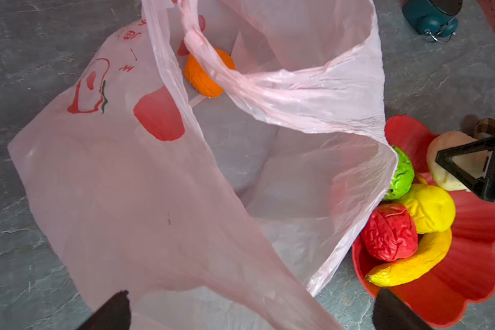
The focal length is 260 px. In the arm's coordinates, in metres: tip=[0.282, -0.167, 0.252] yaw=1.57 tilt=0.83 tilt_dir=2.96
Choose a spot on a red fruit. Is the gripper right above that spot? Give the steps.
Red fruit: pixel (389, 233)
Going straight down, the gripper lands at: (211, 273)
Gap right in the picture ~ 0.210 m
Gap up in the picture ~ 0.041 m
Picture right, in the arm's axes = (cos(yaw), sin(yaw)) = (cos(1.57), sin(1.57)) = (0.001, 1.000)
Picture up, in the arm's axes = (-sin(yaw), cos(yaw)) = (-1.000, 0.001)
Move = gap right * picture right + gap up * picture up = 0.210 * (0.001, 1.000) + 0.041 * (-1.000, 0.001) = (-0.041, 0.210) m
New position = tip + move = (0.282, -0.167) + (-0.041, 0.210) = (0.241, 0.043) m
Length of the move = sqrt((-0.041)**2 + 0.210**2) = 0.214 m
Lined up (within 0.02 m)? 0.214 >= 0.02, so no
